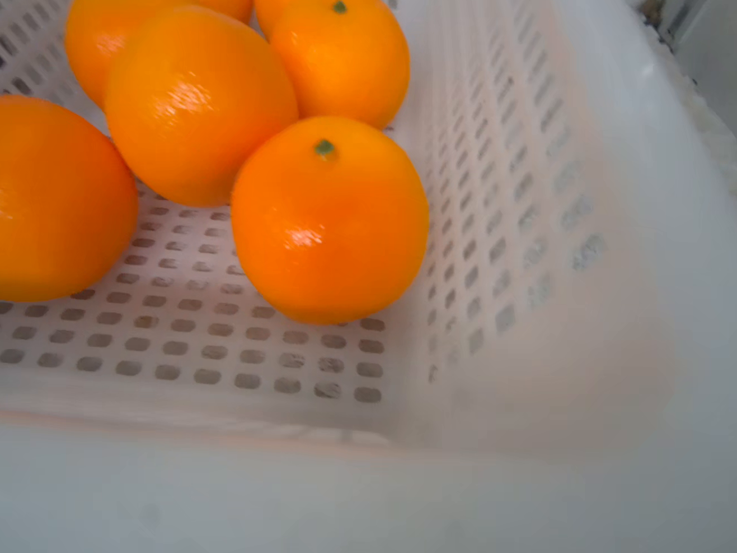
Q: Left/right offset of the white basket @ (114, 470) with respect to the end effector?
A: 28 mm to the left
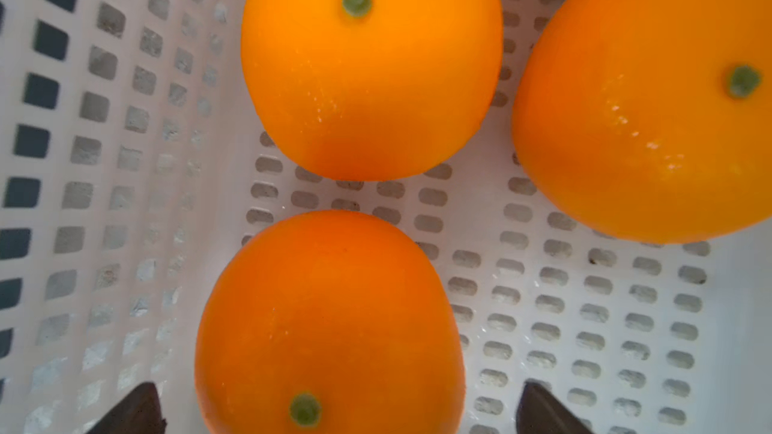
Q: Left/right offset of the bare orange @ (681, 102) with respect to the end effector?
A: 80 mm to the right
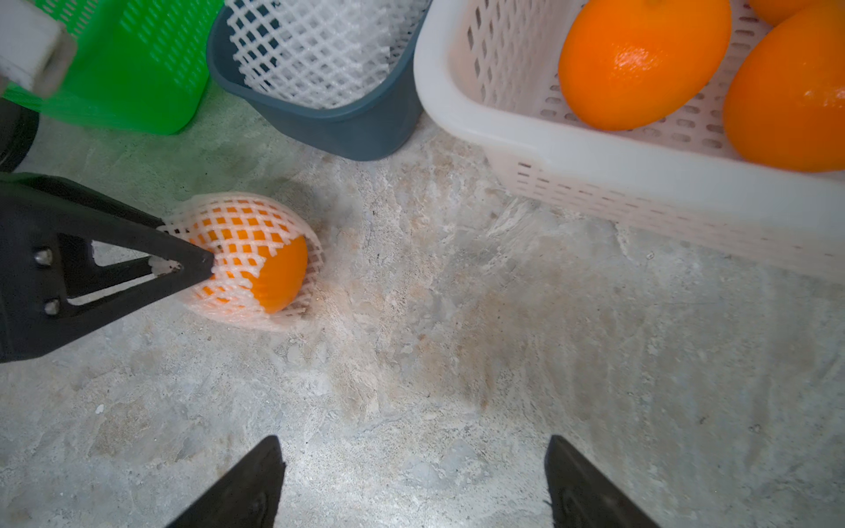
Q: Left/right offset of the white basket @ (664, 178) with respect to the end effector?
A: 79 mm to the right
